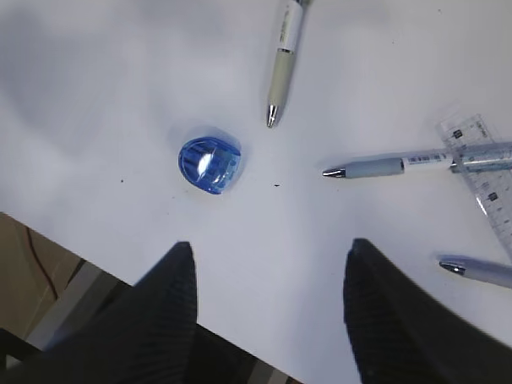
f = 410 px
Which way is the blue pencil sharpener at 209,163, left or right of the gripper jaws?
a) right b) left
b
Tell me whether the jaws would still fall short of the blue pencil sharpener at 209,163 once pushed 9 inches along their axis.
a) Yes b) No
b
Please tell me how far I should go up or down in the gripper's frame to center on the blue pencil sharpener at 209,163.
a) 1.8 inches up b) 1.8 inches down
b
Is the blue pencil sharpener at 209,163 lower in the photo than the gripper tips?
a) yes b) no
b
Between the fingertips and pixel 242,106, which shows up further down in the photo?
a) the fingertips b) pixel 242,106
a
